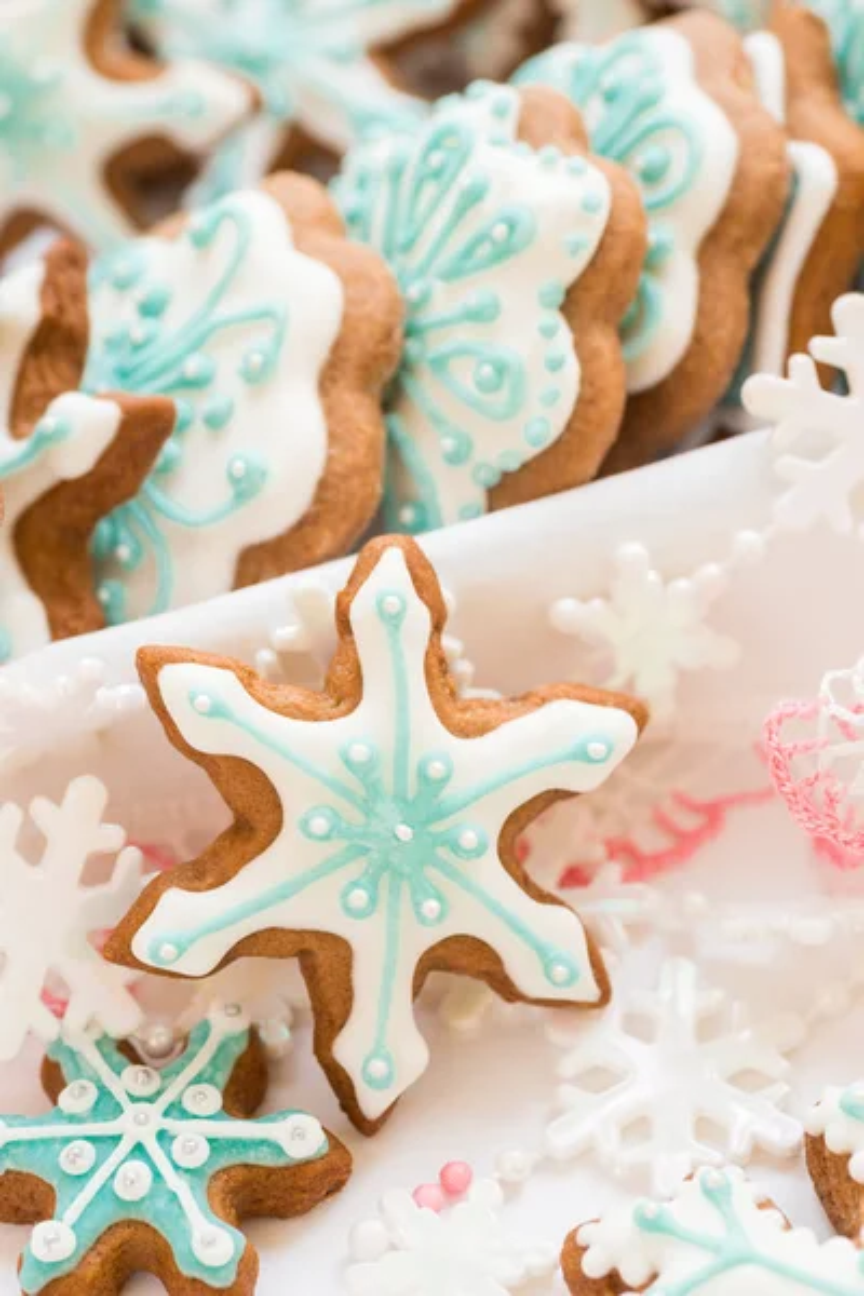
Q: Before I do anything, I need to know how wide the white snowflake decoration located at (x=670, y=1083) is. [m] Digits only.
A: 0.028
Q: Hey, how wide's the iced cookie with teal lines located at (x=376, y=830)? [m] Digits only.
A: 0.073
